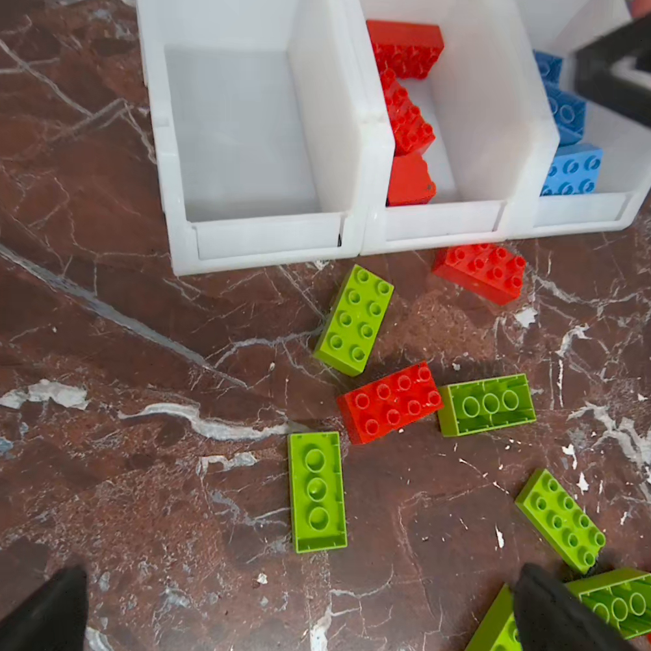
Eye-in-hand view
Would the blue lego at 577,162 need to be nudged right or left to be horizontally centred in the image? Left
Would the small red lego at 481,268 be too wide to fit between fingers spread 17 mm apart? Yes
Which way must the small lime brick at 351,330 move to reach the blue lego at 577,162, left or right? Right
in the image, relative to the small lime brick at 351,330, is the small red lego at 481,268 left or right? Right
So the gripper opens to 20 mm. Is the small lime brick at 351,330 narrow enough for it? No
